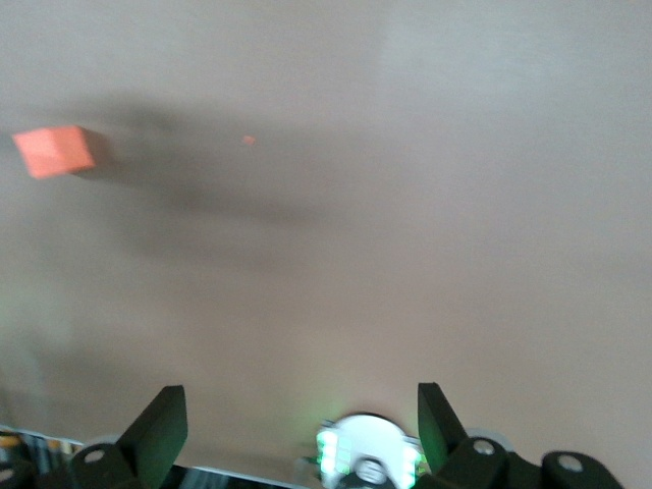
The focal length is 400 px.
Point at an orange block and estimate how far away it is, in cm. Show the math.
Position in the image: (53, 152)
Endpoints: (55, 128), (64, 174)
Span in pixels = sqrt((64 - 55)^2 + (174 - 128)^2) = 47 px
Physical span ≈ 6.9 cm
Depth = focal length * physical span / span in pixels = 400 * 6.9 / 47 = 58.7 cm
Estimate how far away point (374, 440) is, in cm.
70.1
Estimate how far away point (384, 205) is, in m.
0.60
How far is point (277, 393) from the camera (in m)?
0.78
